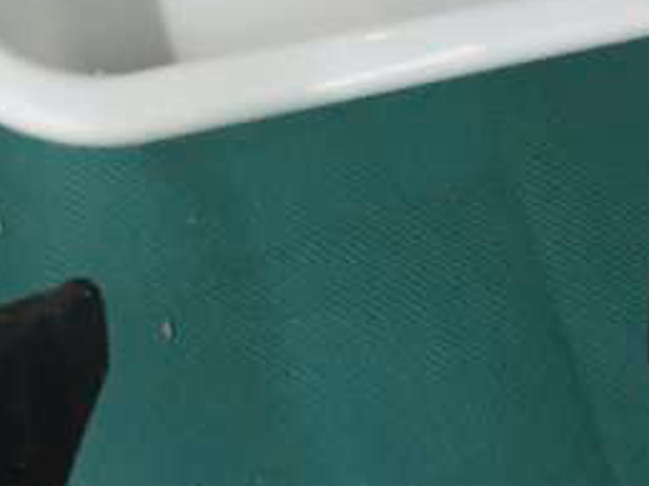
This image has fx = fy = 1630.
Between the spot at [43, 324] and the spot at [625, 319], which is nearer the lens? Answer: the spot at [43, 324]
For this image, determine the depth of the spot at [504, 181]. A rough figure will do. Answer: 29cm
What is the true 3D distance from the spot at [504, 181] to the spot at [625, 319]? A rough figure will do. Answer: 3cm
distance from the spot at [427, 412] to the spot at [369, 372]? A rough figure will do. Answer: 1cm
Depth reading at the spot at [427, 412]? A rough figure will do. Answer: 27cm
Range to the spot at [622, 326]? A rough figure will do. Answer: 28cm
